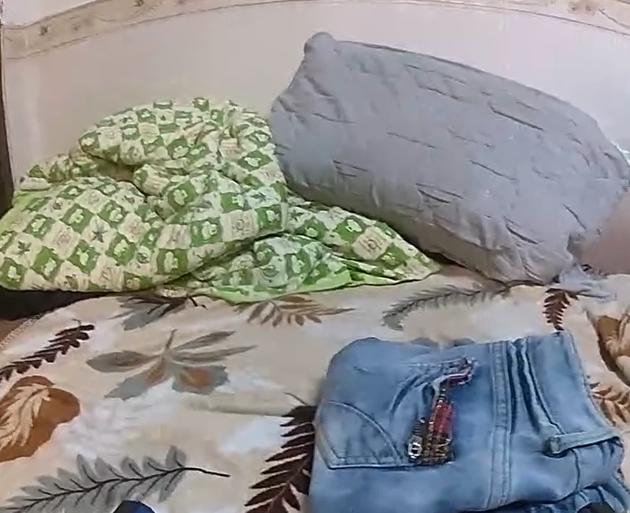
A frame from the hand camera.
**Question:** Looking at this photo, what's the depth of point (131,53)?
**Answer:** Roughly 1.072 m

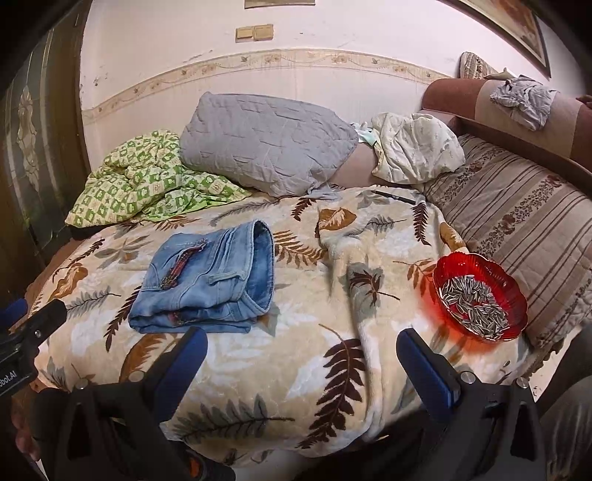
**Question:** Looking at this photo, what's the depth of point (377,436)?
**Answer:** Roughly 0.215 m

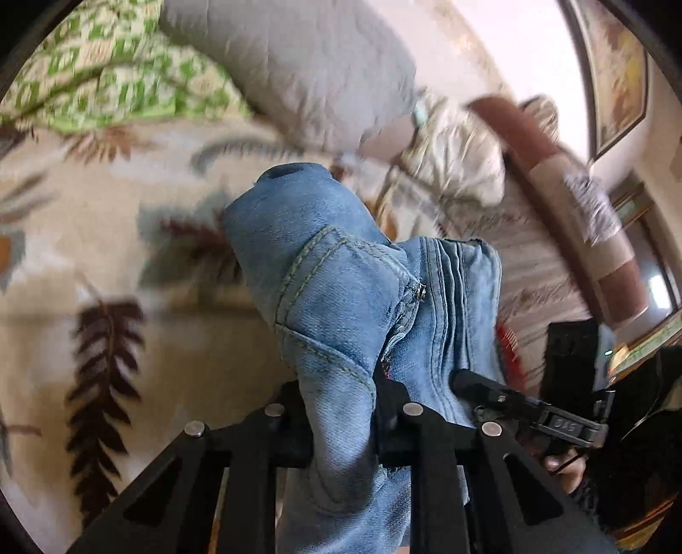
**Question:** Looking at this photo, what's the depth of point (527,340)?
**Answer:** Roughly 0.503 m

